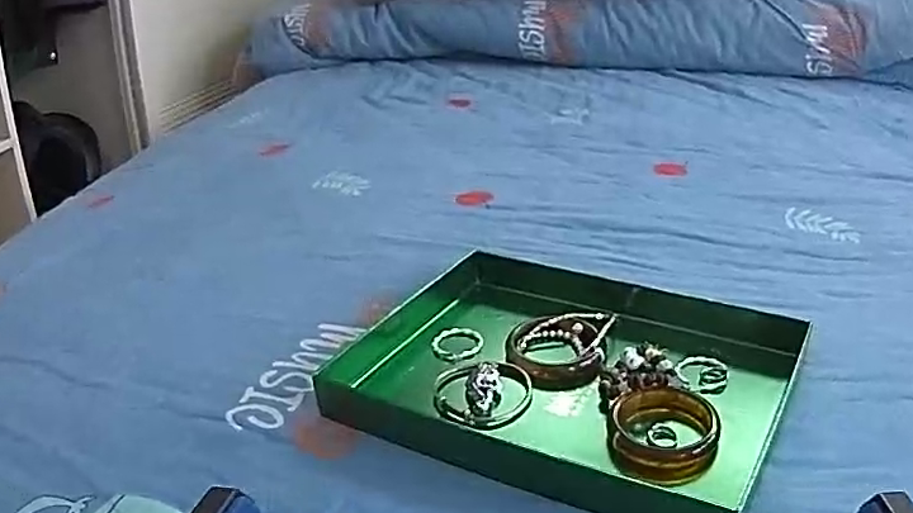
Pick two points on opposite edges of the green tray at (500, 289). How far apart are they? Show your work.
Actual size ≈ 30.3 cm
Edges: (383, 319), (772, 439)
Size in pixels = √((772 − 383)² + (439 − 319)²) = 407 px
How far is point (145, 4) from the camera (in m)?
1.507
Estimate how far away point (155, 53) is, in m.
1.573
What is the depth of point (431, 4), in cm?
150.2
